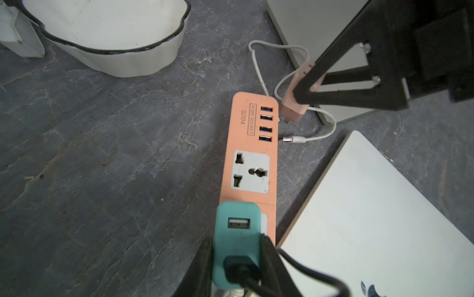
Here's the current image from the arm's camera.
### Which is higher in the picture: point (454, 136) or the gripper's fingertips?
point (454, 136)

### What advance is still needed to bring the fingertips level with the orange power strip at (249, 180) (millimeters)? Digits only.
56

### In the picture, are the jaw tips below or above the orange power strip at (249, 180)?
below

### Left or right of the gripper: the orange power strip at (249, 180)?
right

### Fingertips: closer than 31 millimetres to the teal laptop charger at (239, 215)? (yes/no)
yes

